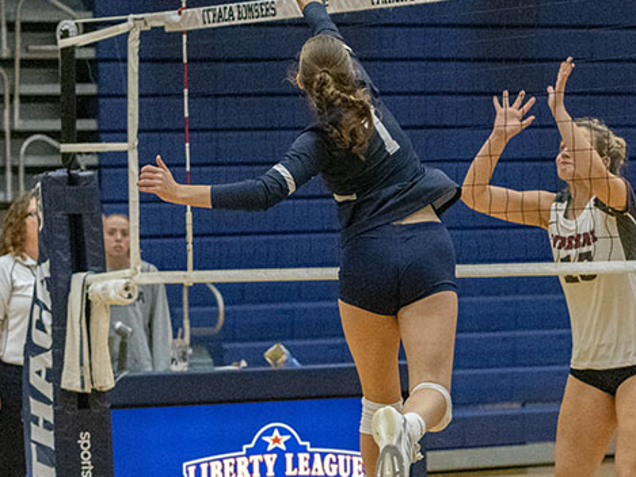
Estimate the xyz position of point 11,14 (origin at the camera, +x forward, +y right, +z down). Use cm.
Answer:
(2190, -238, -174)

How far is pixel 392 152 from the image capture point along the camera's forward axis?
29.4ft

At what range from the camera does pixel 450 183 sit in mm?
9127

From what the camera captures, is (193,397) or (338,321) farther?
(338,321)

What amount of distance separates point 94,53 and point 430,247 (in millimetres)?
13238

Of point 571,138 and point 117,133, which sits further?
point 117,133

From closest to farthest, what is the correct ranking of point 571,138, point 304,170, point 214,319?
point 304,170 < point 571,138 < point 214,319

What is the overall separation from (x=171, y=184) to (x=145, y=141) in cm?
1314

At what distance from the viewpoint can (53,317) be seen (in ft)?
39.3

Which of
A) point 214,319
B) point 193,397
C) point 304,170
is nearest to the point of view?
point 304,170

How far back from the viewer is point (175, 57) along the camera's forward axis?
21993 millimetres

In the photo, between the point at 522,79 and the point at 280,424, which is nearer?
the point at 280,424

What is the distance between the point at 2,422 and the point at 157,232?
8.37 metres

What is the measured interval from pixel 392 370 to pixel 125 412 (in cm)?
501

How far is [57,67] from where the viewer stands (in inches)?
884

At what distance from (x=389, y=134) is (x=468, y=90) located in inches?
553

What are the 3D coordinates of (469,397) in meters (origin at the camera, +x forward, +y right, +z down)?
(21.60, 1.17, 1.22)

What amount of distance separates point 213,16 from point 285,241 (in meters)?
10.4

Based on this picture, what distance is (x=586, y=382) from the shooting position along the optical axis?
1047 centimetres

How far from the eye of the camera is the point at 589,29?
905 inches

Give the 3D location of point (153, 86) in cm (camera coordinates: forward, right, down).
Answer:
(2190, -128, -119)

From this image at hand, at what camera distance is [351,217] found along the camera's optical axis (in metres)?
9.11

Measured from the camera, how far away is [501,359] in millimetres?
22051
